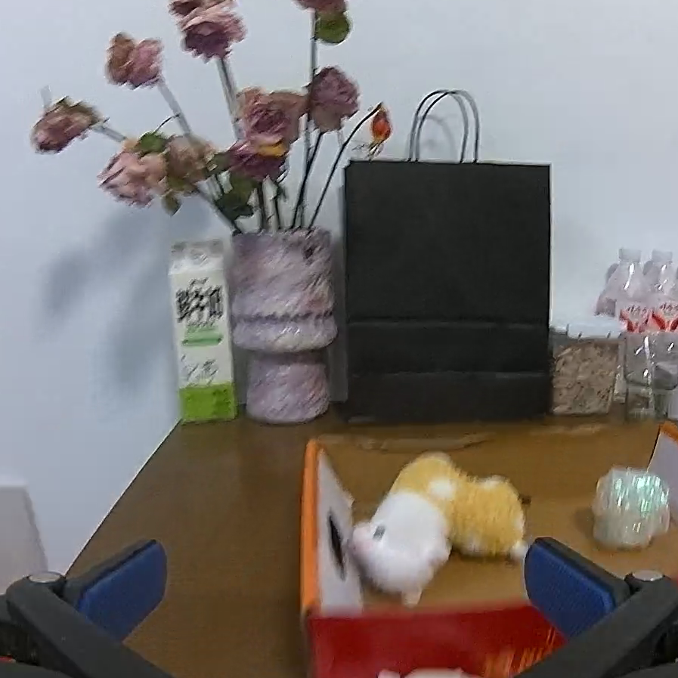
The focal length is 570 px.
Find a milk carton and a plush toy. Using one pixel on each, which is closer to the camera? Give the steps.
Milk carton: pixel (197, 264), depth ≈ 67.6 cm
Plush toy: pixel (436, 506), depth ≈ 38.5 cm
Depths: 38.5 < 67.6
Answer: plush toy
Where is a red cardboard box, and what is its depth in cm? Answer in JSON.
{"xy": [474, 623], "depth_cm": 25.2}
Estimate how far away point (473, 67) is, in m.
0.68
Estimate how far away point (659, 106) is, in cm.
67.5
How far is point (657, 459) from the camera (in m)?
0.47
